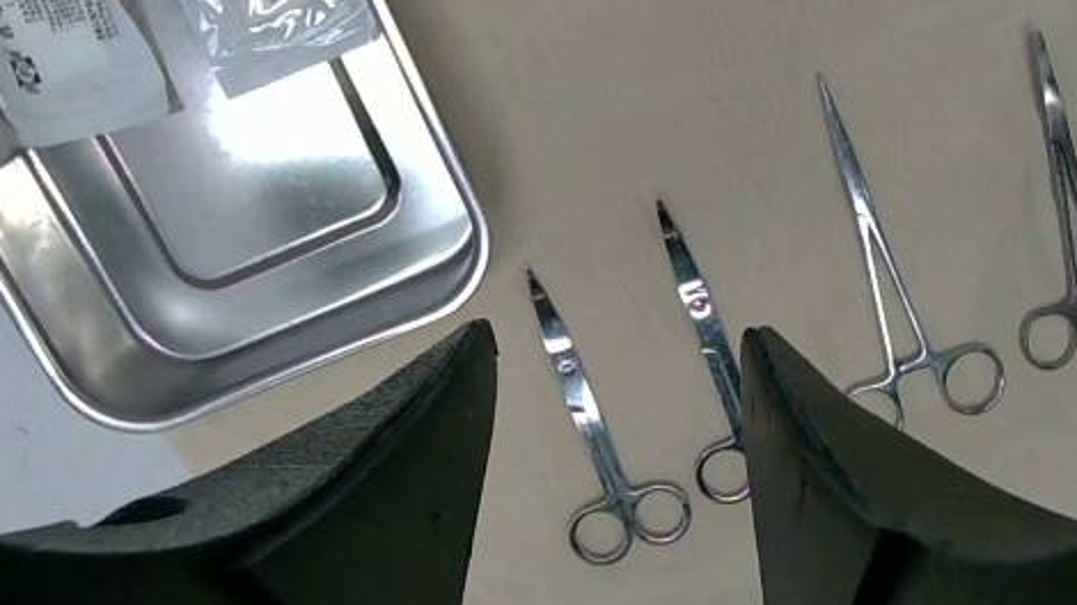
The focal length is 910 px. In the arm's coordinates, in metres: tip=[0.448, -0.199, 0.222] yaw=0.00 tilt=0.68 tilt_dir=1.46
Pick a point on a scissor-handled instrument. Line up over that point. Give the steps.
Scissor-handled instrument: at (622, 498)
Going straight down, the gripper lands at: (599, 174)
Offset right in the image ≈ 0.008 m
Offset up in the image ≈ -0.135 m
Image right, in the arm's axes = (cos(yaw), sin(yaw)) = (cos(0.00), sin(0.00)) = (1.000, 0.000)
Image up, in the arm's axes = (-sin(yaw), cos(yaw)) = (0.000, 1.000)
Move = offset right · image right + offset up · image up = 0.008 · (1.000, 0.000) + (-0.135) · (0.000, 1.000) = (0.008, -0.135) m
Goal = tip + move = (0.448, -0.199) + (0.008, -0.135) = (0.456, -0.334) m
Length of the move = √(0.008² + (-0.135)²) = 0.135 m
Already lined up (within 0.02 m)? 0.135 ≥ 0.02, so no
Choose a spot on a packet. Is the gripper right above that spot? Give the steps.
Packet: at (63, 56)
Going straight down, the gripper lands at: (599, 174)
Offset right in the image ≈ -0.186 m
Offset up in the image ≈ 0.045 m
Image right, in the arm's axes = (cos(yaw), sin(yaw)) = (cos(0.00), sin(0.00)) = (1.000, 0.000)
Image up, in the arm's axes = (-sin(yaw), cos(yaw)) = (0.000, 1.000)
Move = offset right · image right + offset up · image up = -0.186 · (1.000, 0.000) + 0.045 · (0.000, 1.000) = (-0.186, 0.045) m
Goal = tip + move = (0.448, -0.199) + (-0.186, 0.045) = (0.262, -0.154) m
Length of the move = √((-0.186)² + 0.045²) = 0.191 m
Lined up (within 0.02 m)? 0.191 ≥ 0.02, so no
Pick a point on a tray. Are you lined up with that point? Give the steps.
Tray: at (184, 262)
Going straight down, the gripper lands at: (599, 174)
Offset right in the image ≈ -0.156 m
Offset up in the image ≈ -0.031 m
Image right, in the arm's axes = (cos(yaw), sin(yaw)) = (cos(0.00), sin(0.00)) = (1.000, 0.000)
Image up, in the arm's axes = (-sin(yaw), cos(yaw)) = (0.000, 1.000)
Move = offset right · image right + offset up · image up = -0.156 · (1.000, 0.000) + (-0.031) · (0.000, 1.000) = (-0.156, -0.031) m
Goal = tip + move = (0.448, -0.199) + (-0.156, -0.031) = (0.292, -0.230) m
Length of the move = √((-0.156)² + (-0.031)²) = 0.159 m
Lined up (within 0.02 m)? 0.159 ≥ 0.02, so no
